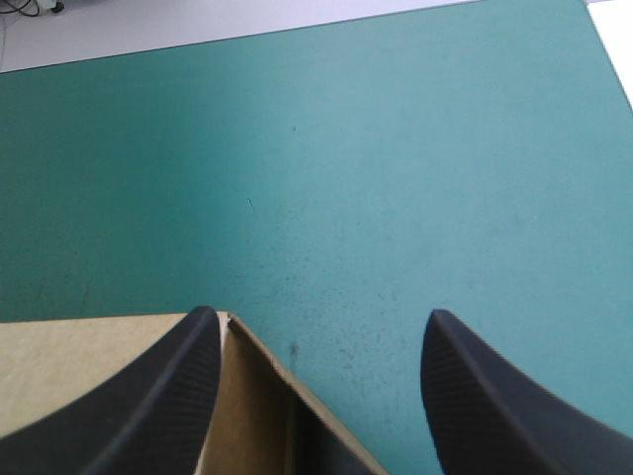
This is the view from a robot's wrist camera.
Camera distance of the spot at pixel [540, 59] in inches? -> 18.8 inches
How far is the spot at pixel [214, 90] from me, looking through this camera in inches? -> 20.9 inches
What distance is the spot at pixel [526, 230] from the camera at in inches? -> 15.9 inches
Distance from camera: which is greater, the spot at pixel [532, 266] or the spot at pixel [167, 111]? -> the spot at pixel [167, 111]
